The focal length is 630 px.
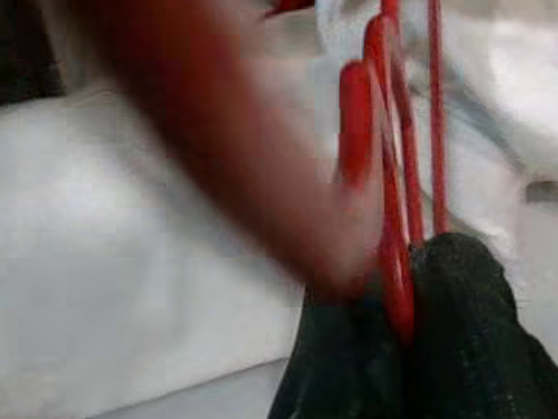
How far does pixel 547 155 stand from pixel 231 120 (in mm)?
230

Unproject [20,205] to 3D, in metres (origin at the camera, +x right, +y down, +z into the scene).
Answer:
(-0.099, -0.001, 0.258)

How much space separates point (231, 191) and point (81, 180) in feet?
0.70

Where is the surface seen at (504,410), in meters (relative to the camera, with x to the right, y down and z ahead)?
(0.022, 0.019, 0.057)

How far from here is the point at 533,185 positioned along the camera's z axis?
30.7 centimetres

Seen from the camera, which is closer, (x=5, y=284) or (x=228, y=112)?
(x=228, y=112)

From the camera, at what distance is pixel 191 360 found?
22.1 centimetres

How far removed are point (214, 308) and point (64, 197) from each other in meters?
0.08

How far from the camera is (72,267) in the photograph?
242mm

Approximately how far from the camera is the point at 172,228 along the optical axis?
0.26 metres

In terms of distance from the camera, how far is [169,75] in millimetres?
67

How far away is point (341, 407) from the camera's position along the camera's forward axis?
60 mm

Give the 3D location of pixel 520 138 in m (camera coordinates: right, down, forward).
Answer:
(0.104, -0.030, 0.261)

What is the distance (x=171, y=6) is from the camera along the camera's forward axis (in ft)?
0.21

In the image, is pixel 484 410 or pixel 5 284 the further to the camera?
pixel 5 284

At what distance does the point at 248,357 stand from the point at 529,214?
0.512ft

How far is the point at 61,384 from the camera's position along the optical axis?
0.717ft

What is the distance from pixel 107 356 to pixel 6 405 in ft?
0.11

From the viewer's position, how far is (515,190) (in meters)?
0.28

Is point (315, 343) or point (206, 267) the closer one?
point (315, 343)

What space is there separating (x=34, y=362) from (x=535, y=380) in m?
0.19
